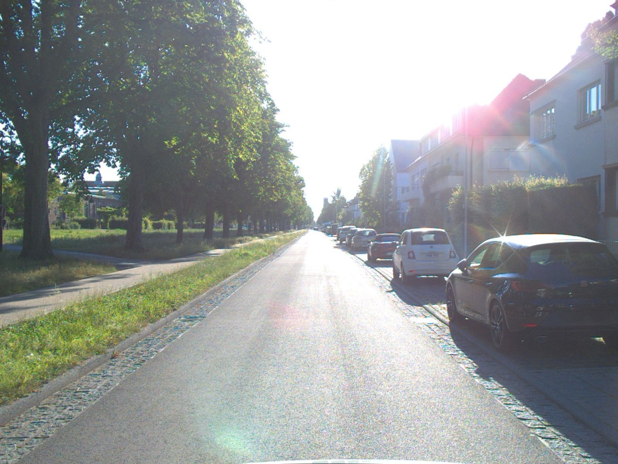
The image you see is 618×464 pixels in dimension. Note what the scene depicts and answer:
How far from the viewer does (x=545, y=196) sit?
18758mm

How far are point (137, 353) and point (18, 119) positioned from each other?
42.7 ft

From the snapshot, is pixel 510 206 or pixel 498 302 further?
pixel 510 206

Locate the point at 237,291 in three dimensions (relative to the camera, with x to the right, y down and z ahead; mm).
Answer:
(-1760, 1411, 15535)

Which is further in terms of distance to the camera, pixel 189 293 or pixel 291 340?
pixel 189 293

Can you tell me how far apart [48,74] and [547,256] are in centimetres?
1518

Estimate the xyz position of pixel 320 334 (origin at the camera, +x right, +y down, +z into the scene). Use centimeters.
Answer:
(16, 144, 926)

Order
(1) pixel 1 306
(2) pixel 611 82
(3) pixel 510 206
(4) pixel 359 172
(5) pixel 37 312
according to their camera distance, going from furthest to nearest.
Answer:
1. (4) pixel 359 172
2. (3) pixel 510 206
3. (2) pixel 611 82
4. (1) pixel 1 306
5. (5) pixel 37 312

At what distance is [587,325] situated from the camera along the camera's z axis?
6.59m

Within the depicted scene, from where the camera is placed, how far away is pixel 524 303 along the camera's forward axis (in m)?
7.48

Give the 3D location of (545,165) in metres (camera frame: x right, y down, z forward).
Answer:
(9.92, -2.65, 25.82)

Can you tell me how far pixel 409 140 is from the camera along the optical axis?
3084 inches

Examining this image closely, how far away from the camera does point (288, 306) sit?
1262 centimetres

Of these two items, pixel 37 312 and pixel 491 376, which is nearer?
pixel 491 376

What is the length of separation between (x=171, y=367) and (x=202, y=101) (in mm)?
16547

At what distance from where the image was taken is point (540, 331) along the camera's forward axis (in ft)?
24.5

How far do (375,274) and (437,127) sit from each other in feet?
111

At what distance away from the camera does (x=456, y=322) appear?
34.4 ft

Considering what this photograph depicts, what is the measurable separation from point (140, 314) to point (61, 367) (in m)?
3.44

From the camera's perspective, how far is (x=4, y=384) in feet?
19.4

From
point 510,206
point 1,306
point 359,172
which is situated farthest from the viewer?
point 359,172

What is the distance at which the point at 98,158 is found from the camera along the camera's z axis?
28.4 m

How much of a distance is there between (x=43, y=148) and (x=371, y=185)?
5495 cm
